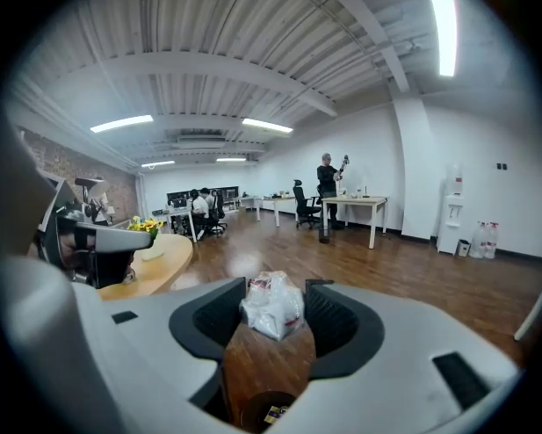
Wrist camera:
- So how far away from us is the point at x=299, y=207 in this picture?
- 3.139 m
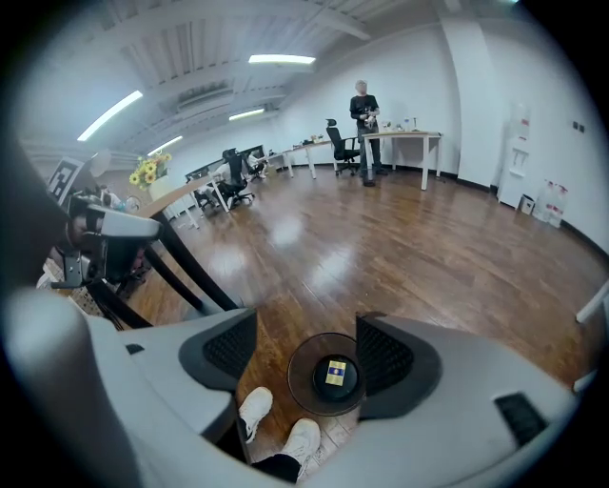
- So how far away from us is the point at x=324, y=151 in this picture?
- 3.893 m
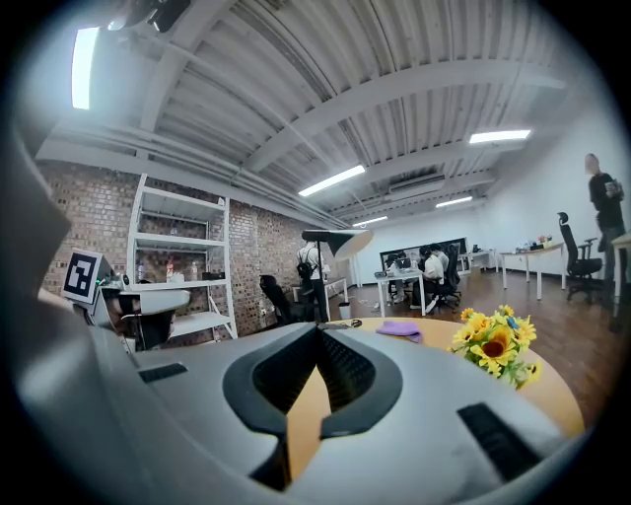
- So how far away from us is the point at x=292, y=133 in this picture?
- 1.575 m
